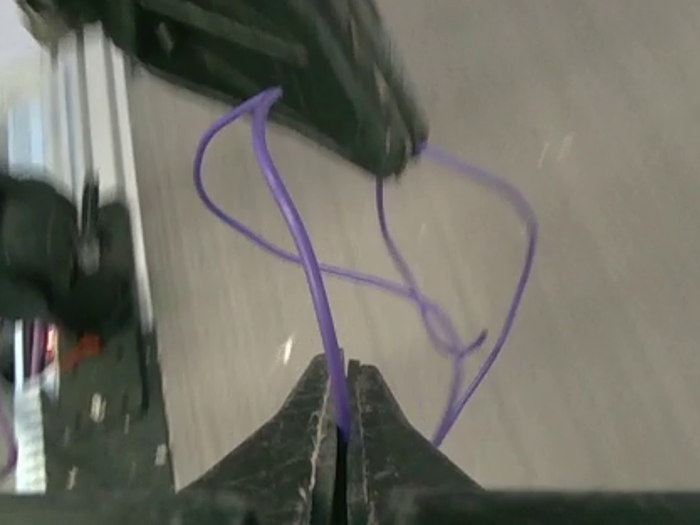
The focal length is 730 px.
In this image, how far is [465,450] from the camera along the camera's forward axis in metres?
0.443

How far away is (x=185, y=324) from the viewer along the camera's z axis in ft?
1.805

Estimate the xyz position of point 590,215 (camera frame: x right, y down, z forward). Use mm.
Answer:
(159, -31, 480)

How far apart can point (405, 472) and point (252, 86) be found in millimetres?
134

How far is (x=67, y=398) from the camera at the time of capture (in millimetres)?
548

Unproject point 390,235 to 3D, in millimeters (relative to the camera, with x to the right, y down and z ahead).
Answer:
(29, -19, 523)

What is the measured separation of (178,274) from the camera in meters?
0.571

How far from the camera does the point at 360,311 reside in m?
0.506

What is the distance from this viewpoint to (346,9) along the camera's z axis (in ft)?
0.574

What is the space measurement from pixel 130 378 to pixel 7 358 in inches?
4.95

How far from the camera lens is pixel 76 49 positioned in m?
0.719

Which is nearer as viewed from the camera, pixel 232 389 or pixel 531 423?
pixel 531 423

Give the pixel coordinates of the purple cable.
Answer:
(313,267)

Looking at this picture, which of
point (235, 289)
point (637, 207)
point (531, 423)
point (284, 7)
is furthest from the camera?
point (235, 289)

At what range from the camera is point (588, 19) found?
54.3cm

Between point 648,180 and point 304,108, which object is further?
point 648,180

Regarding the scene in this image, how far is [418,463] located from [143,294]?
0.514 meters

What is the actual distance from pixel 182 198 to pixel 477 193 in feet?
0.801
